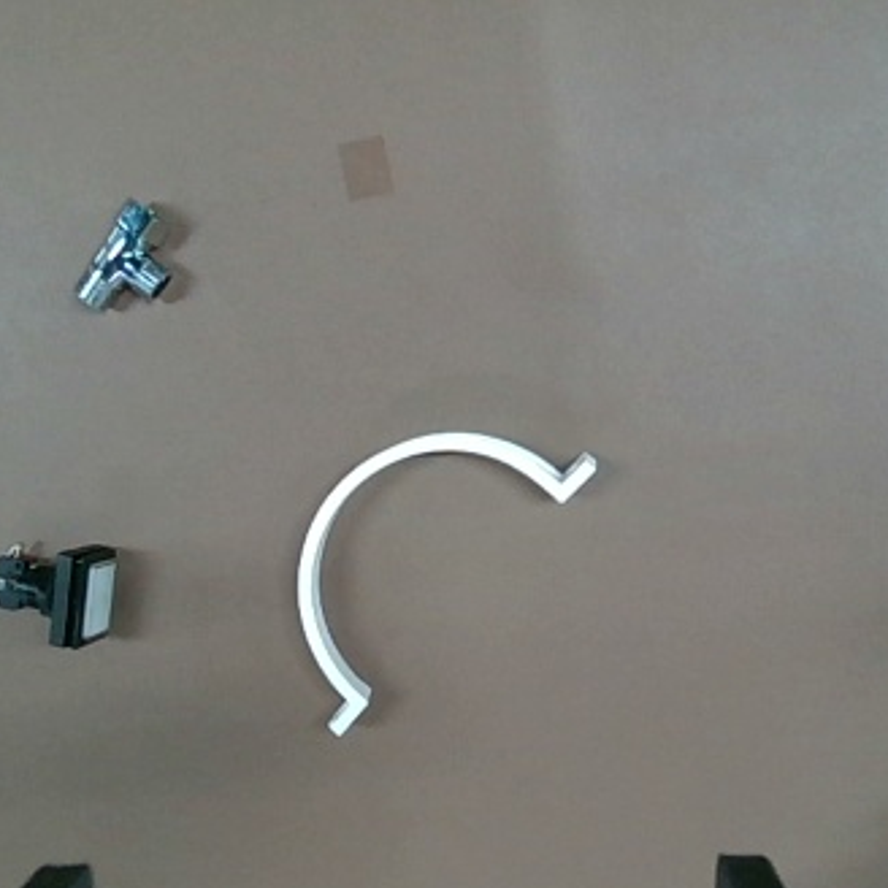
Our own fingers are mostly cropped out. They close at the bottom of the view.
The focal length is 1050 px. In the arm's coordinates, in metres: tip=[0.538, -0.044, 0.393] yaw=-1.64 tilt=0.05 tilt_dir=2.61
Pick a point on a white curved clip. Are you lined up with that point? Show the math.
White curved clip: pixel (561, 485)
Spot straight below the gripper: (474, 504)
Offset right in the image: about 0.046 m
Offset up in the image: about 0.012 m
Image right, in the arm's axes = (cos(yaw), sin(yaw)) = (cos(-1.64), sin(-1.64)) = (-0.069, -0.998)
Image up, in the arm's axes = (-sin(yaw), cos(yaw)) = (0.998, -0.069)
Move = offset right * image right + offset up * image up = 0.046 * (-0.069, -0.998) + 0.012 * (0.998, -0.069) = (0.009, -0.047) m
New position = tip + move = (0.538, -0.044) + (0.009, -0.047) = (0.547, -0.091) m
Distance to move = sqrt(0.009^2 + (-0.047)^2) = 0.048 m
Lined up (within 0.02 m)? 0.048 >= 0.02, so no
